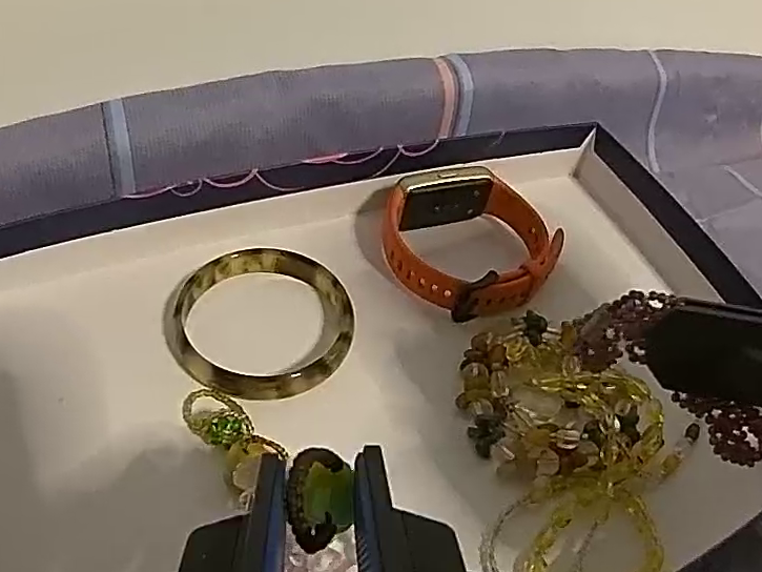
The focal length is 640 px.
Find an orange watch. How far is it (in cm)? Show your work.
Position in the image: (449, 196)
Endpoints: (394, 188), (533, 295)
Apparent span = sqrt((533 - 394)^2 + (295 - 188)^2) = 175 px
True span: about 6.7 cm
Distance = focal length * true span / apparent span = 640 * 6.7 / 175 = 24.5 cm
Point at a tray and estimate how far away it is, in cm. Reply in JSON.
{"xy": [58, 479], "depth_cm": 18.2}
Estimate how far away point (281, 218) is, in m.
0.250
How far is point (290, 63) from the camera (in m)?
0.296
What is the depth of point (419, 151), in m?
0.256
